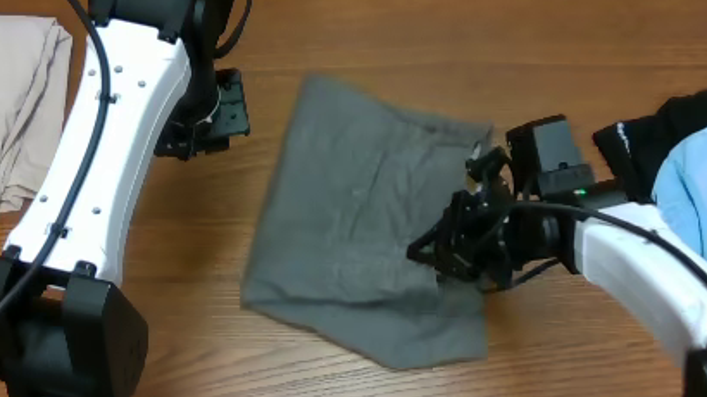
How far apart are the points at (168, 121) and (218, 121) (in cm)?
4.6
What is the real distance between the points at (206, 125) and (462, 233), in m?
0.27
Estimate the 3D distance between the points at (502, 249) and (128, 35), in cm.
40.7
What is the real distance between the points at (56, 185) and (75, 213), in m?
0.02
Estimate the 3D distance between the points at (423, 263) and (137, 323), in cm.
38.7
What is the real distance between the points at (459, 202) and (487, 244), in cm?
4.9
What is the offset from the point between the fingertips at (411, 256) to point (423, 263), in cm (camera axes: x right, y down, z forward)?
0.9, 0.7, -3.1
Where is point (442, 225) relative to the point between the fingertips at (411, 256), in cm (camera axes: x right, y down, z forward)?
2.8, -3.4, -4.0
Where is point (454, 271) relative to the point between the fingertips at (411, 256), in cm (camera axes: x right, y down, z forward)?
3.6, 1.4, -6.6
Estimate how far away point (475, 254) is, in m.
0.78
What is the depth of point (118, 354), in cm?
50.3
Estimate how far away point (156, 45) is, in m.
0.53
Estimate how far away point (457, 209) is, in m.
0.78
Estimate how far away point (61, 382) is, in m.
0.52
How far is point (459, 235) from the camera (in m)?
0.77
